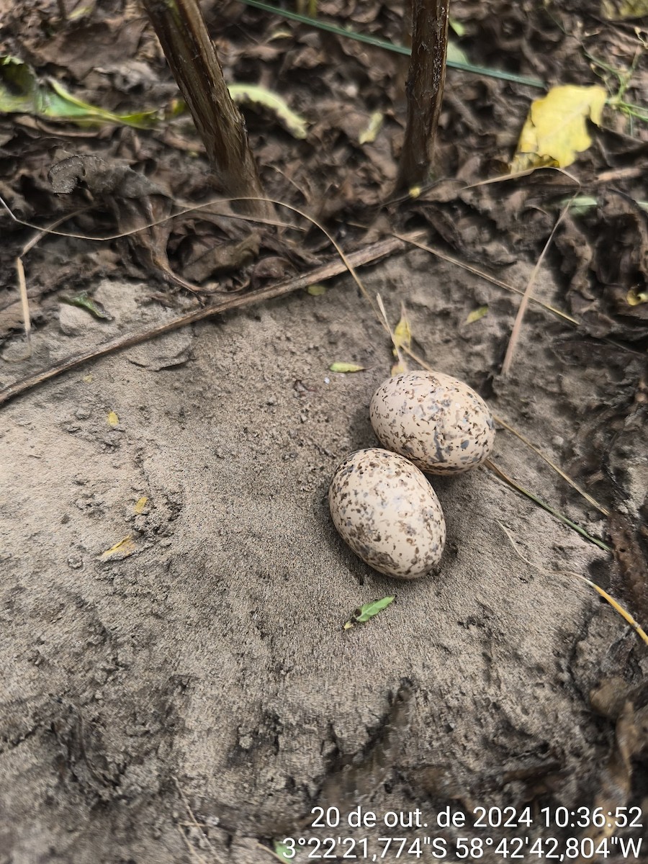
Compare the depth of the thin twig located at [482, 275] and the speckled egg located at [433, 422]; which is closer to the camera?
The speckled egg

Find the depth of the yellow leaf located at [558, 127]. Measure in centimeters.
18.7 cm

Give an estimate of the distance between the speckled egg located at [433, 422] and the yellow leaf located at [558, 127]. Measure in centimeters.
11.3 cm

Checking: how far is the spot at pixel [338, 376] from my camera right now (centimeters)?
16.6 cm

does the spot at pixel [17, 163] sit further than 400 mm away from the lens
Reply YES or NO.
NO

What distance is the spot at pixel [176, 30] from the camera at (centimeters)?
13.0 cm

